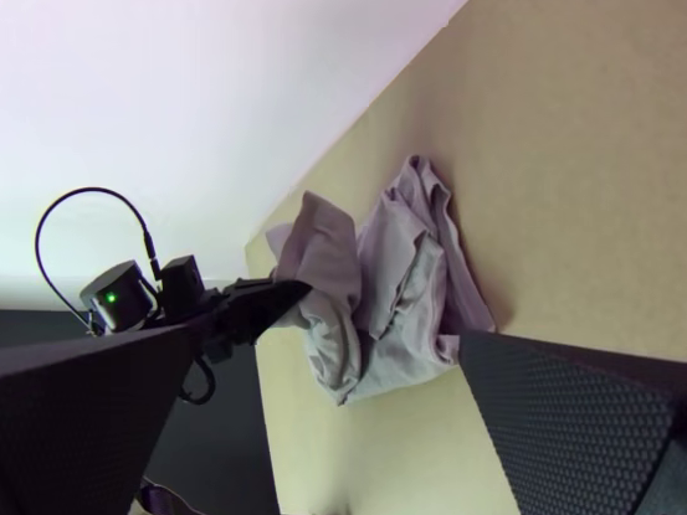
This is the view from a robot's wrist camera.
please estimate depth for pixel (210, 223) 905 millimeters.
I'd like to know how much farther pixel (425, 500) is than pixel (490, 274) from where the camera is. Estimated 74 millimeters.
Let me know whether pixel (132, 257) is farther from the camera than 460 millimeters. Yes
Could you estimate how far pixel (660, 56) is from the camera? 199 millimeters from the camera.
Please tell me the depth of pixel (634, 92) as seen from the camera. The camera is 224 millimeters from pixel (634, 92).
